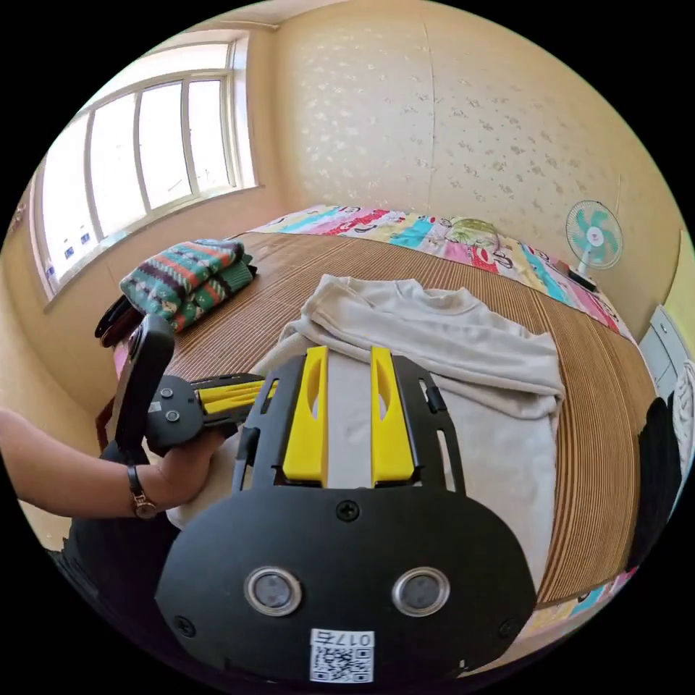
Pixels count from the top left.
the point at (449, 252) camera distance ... 75.8 cm.
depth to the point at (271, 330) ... 40.2 cm.
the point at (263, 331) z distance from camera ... 40.3 cm.
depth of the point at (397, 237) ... 85.4 cm.
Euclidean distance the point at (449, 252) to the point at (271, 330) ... 81.1 cm.
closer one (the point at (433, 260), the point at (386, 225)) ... The point at (433, 260).
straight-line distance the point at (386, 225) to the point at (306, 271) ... 73.1 cm.
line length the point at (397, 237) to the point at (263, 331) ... 80.2 cm.
